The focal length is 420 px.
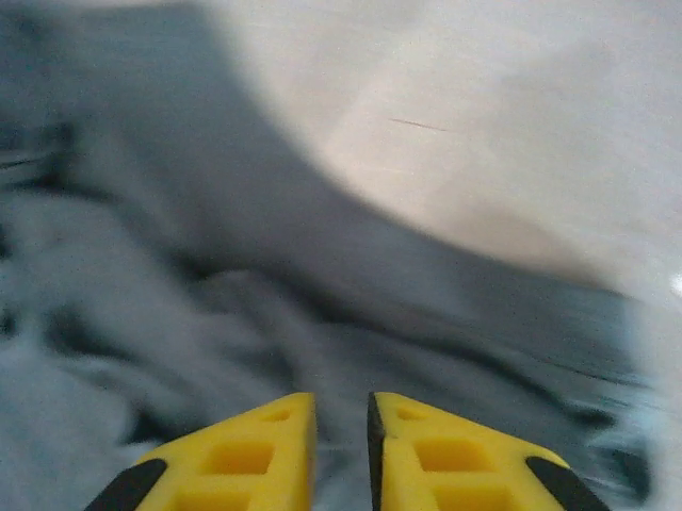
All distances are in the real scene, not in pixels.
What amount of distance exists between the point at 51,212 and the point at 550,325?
23.4cm

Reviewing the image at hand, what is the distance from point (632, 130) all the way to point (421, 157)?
0.178 ft

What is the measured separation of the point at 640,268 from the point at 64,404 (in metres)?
0.316

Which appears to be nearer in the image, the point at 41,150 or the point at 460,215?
the point at 460,215

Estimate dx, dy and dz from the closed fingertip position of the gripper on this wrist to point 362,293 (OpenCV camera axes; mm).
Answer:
(8, -22, 60)

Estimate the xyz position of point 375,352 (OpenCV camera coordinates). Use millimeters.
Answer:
(15, 36, 158)

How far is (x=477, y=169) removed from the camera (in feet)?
0.403

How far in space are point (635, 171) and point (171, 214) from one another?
0.165 metres

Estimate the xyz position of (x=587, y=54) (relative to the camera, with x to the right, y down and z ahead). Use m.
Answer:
(0.063, -0.050, 0.103)

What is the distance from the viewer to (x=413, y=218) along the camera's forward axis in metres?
0.136

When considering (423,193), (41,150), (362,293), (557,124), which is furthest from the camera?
(41,150)

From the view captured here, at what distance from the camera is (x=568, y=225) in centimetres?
11.8

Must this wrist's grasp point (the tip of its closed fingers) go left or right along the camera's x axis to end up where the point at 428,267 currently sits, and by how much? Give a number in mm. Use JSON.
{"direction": "right", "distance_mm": 29}

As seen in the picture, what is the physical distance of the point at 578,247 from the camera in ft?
0.388

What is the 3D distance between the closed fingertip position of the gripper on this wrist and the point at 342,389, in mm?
80

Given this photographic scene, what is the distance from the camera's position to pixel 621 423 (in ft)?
0.425

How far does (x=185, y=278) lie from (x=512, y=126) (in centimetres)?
14.5

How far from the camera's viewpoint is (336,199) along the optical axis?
14.5cm

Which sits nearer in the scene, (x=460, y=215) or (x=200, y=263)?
(x=460, y=215)

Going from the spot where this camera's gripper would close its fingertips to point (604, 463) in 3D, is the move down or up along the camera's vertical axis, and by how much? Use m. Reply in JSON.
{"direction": "down", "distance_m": 0.033}

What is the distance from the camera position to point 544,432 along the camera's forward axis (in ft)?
0.465

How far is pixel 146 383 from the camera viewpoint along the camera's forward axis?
0.746ft

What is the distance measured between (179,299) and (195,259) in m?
0.026

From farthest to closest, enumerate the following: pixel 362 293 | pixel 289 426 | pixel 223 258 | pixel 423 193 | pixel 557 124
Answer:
pixel 223 258 → pixel 362 293 → pixel 423 193 → pixel 557 124 → pixel 289 426

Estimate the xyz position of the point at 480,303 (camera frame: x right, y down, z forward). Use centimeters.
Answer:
(4.7, 1.5, 13.6)

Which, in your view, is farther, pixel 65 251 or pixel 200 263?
pixel 65 251

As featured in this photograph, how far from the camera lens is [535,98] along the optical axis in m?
0.111
